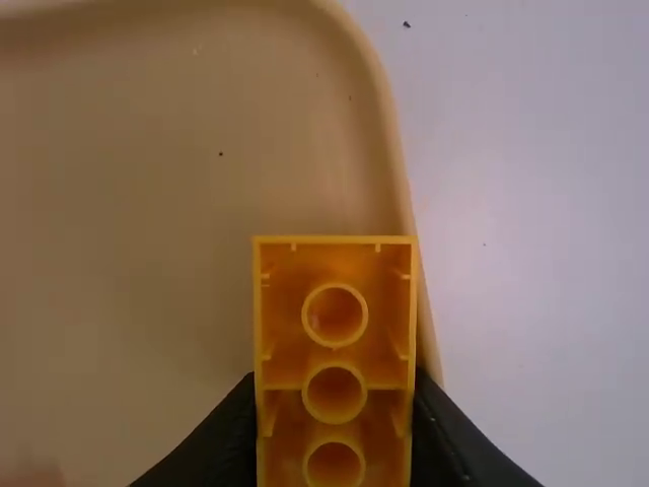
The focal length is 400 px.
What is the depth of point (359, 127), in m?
0.097
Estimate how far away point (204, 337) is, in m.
0.101
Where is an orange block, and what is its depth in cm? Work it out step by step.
Pixel: (337, 296)
Edges: (256, 361), (414, 361)
Apparent size = 414 − 256 = 158 px
Physical size ≈ 3.1 cm
Depth = focal length × physical size ÷ apparent size = 400 × 3.1 ÷ 158 = 7.8 cm
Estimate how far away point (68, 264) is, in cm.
9.9
